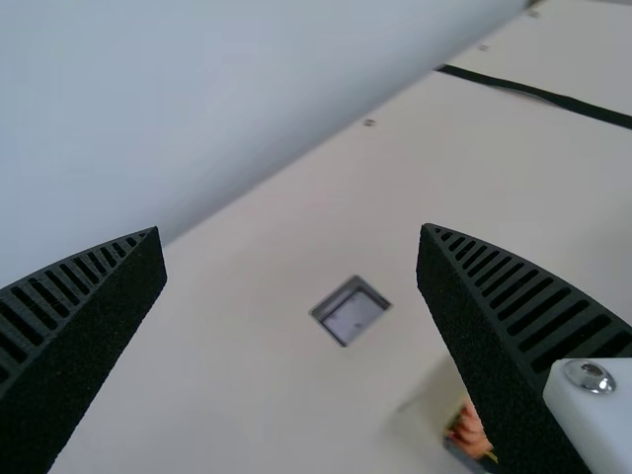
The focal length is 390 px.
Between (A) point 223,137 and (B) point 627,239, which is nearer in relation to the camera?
(B) point 627,239

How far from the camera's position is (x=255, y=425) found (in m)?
0.316

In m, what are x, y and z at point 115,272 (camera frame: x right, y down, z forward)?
(-0.053, 0.011, 0.101)

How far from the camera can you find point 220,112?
0.487 meters

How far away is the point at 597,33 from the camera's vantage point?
23.62 inches

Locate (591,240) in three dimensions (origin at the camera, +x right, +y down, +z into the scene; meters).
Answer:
(0.266, 0.009, 0.369)

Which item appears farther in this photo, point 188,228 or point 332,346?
point 188,228

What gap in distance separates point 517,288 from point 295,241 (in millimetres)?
359

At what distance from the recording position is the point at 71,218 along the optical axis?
43.6 centimetres

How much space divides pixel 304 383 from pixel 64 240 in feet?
1.071

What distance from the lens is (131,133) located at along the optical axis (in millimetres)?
432

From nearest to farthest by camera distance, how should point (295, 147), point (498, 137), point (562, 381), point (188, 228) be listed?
point (562, 381) → point (498, 137) → point (188, 228) → point (295, 147)

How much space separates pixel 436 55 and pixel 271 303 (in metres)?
0.547

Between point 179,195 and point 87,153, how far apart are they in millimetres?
121

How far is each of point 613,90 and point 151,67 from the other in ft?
1.891

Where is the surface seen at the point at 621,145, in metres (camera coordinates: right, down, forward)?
(0.352, -0.098, 0.439)

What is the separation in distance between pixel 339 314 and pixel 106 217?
12.00 inches

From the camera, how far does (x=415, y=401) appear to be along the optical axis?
12.00 inches

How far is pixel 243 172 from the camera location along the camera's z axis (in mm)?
553

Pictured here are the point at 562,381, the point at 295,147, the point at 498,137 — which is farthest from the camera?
the point at 295,147

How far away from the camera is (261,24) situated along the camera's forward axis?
1.511ft

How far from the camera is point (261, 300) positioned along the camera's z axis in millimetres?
397
